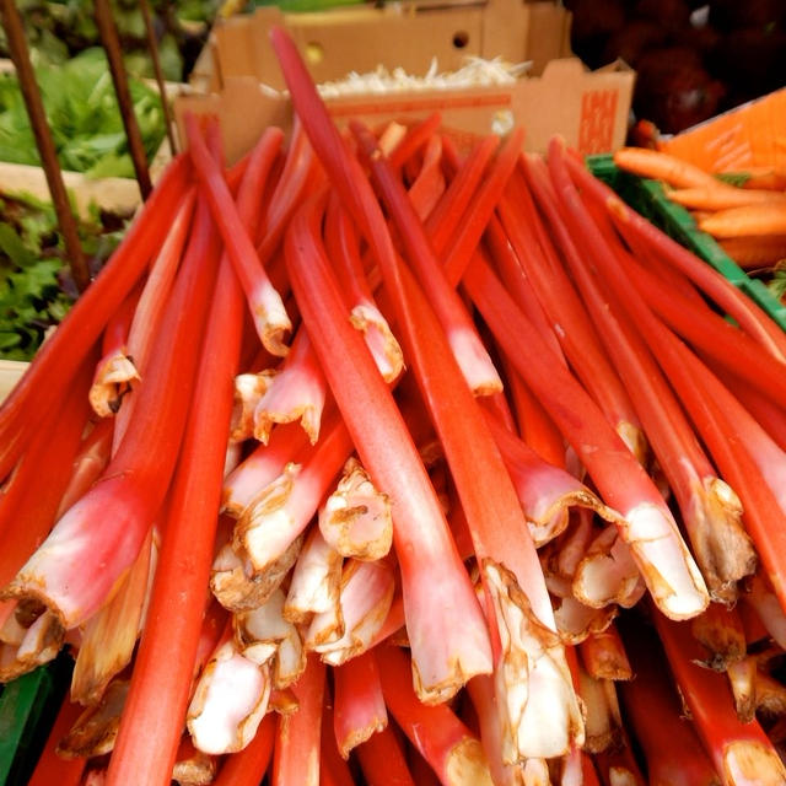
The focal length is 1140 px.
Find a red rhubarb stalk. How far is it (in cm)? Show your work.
Pixel: (489, 518)
Opposite edges: (361, 135), (558, 754)
Apparent size = sqrt((558 - 361)**2 + (754 - 135)**2) = 650 px
True size ~ 38.1 cm
Distance from the camera = focal length * true size / apparent size = 1140 * 38.1 / 650 = 66.8 cm
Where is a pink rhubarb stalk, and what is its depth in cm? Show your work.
Pixel: (660, 405)
Opposite edges: (553, 147), (733, 597)
Apparent size = sqrt((733 - 553)**2 + (597 - 147)**2) = 485 px
True size ~ 31.4 cm
Distance from the camera = focal length * true size / apparent size = 1140 * 31.4 / 485 = 73.8 cm
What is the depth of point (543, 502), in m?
0.674
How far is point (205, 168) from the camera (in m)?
0.942
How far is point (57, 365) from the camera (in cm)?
78.5
